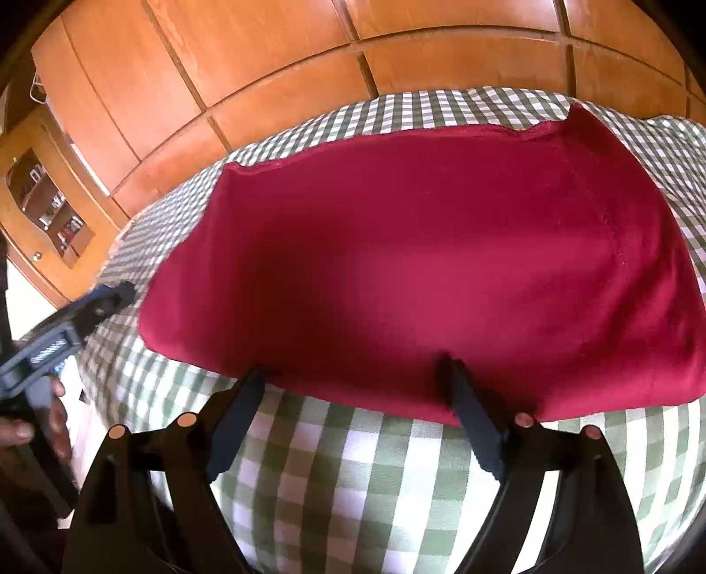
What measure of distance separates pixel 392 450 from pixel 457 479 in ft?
0.112

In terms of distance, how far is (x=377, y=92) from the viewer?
0.408 meters

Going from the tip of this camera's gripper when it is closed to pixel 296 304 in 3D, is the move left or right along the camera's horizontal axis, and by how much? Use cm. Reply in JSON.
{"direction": "left", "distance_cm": 3.4}

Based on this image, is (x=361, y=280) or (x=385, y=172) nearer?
(x=361, y=280)

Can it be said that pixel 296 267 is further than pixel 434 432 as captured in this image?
Yes

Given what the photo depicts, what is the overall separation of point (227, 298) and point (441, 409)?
0.153 metres

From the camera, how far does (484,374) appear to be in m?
0.107

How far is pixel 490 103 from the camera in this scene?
29.2 cm

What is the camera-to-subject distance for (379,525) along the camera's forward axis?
90 mm

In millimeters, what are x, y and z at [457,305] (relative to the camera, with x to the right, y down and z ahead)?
(51, 4, 125)

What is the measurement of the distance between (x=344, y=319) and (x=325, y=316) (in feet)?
0.038

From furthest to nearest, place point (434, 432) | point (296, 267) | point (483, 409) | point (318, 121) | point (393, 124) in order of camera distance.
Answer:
point (318, 121)
point (393, 124)
point (296, 267)
point (434, 432)
point (483, 409)

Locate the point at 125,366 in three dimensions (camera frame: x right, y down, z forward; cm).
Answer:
(-27.4, 8.5, 23.5)

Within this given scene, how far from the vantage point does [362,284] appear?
14.8 cm

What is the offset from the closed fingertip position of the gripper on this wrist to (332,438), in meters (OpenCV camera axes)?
(-0.011, 0.035, -0.006)

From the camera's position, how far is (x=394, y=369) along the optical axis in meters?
0.122

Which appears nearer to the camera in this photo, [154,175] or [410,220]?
[410,220]

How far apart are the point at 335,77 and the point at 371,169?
37.8cm

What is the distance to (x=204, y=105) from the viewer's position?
0.461 metres

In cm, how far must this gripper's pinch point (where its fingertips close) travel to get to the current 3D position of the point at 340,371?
0.7

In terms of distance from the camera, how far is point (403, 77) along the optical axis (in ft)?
1.207

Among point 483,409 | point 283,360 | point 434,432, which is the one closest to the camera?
point 483,409

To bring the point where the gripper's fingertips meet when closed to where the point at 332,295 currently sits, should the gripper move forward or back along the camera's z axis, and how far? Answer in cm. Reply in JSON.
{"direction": "forward", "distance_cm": 2.2}

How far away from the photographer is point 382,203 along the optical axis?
0.570 ft

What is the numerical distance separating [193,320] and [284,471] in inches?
5.06

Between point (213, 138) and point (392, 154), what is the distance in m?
0.592

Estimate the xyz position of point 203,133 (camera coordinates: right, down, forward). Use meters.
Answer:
(-0.383, -0.419, 0.530)
